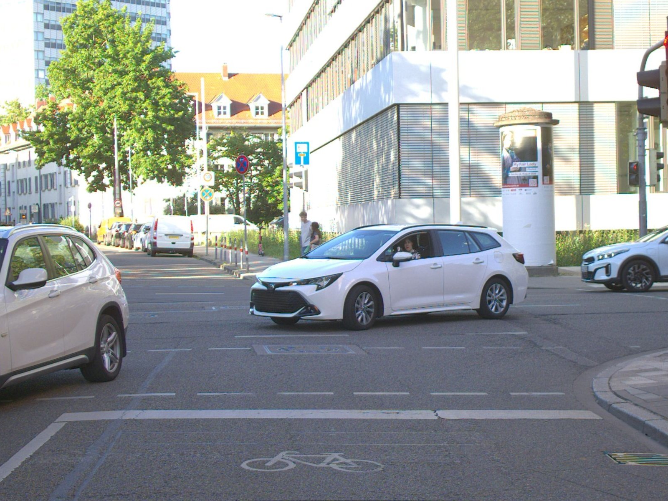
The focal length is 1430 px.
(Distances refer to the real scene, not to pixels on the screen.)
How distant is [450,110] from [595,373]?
33036mm

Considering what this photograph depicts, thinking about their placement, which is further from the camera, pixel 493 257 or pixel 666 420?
pixel 493 257

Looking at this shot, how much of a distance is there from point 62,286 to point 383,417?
10.4ft

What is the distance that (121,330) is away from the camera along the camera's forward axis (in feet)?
45.3

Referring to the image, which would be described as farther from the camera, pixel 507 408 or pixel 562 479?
pixel 507 408

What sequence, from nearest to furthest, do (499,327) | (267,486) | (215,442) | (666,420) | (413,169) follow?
1. (267,486)
2. (215,442)
3. (666,420)
4. (499,327)
5. (413,169)

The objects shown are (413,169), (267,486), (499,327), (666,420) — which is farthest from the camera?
(413,169)

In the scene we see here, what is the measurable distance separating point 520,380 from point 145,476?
595 centimetres

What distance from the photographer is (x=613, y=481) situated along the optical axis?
28.9ft

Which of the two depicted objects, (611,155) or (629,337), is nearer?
(629,337)

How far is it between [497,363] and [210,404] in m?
4.47

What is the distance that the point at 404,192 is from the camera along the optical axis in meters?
48.6

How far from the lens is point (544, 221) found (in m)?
36.1

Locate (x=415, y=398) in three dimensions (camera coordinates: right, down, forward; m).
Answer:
(0.72, 1.29, 12.63)

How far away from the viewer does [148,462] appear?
923 centimetres

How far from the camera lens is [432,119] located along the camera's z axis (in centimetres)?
4707

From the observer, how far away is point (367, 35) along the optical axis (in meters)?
58.3

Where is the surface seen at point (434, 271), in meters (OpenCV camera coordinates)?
(1.43, 0.29, 20.20)

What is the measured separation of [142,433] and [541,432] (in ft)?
9.72

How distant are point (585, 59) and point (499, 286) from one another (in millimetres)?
27841

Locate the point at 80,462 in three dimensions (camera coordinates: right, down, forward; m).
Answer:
(-1.65, 1.38, 9.37)

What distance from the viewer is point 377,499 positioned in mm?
8089

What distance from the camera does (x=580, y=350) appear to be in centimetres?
1678
